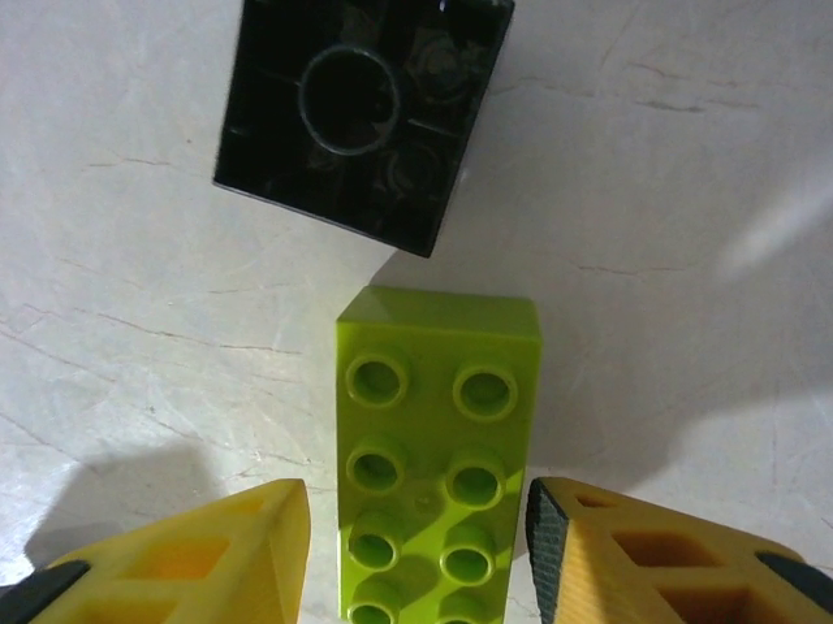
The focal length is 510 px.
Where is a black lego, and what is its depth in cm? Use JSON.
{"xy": [358, 124], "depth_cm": 6.5}
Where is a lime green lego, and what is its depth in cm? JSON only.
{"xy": [436, 455], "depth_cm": 8.2}
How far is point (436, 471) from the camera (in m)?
0.083
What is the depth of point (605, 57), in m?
0.078
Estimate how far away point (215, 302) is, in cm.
10.2
